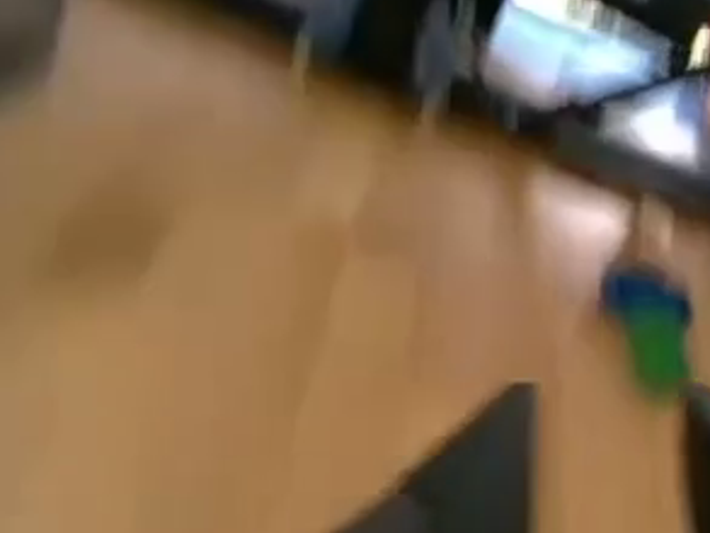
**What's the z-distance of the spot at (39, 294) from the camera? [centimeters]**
42.2 cm

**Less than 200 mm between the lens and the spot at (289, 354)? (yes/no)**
no

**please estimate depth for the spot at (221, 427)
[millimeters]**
389 mm

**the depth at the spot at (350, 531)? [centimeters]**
6.5 cm

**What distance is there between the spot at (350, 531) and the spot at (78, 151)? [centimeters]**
48.2 cm

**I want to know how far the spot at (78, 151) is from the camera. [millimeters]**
512 mm

